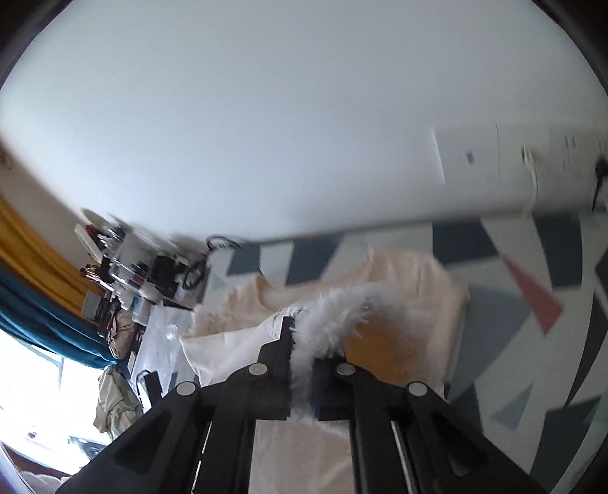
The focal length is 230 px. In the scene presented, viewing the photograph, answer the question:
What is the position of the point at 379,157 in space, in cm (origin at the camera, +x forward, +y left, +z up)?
(28.7, -10.8, 14.3)

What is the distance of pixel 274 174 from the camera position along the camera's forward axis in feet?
1.211

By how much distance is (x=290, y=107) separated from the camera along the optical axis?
254mm

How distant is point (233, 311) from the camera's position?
0.450 metres

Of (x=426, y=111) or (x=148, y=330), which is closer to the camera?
(x=426, y=111)

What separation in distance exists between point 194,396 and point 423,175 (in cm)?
34.9

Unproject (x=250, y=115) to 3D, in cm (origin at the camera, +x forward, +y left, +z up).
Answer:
(27.5, 7.0, 20.2)

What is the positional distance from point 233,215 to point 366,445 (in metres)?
0.505

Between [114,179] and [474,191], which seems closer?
[474,191]

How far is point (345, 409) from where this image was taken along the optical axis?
0.065 metres

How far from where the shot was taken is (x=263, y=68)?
0.204m

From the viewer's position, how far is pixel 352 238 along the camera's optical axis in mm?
407

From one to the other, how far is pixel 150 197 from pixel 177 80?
0.368 m

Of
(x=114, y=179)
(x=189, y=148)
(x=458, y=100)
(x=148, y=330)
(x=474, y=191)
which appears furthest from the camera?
(x=148, y=330)

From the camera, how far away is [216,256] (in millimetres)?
608

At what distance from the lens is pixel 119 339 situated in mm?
781

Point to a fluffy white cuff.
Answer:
(334,315)

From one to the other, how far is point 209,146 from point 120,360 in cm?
111.5
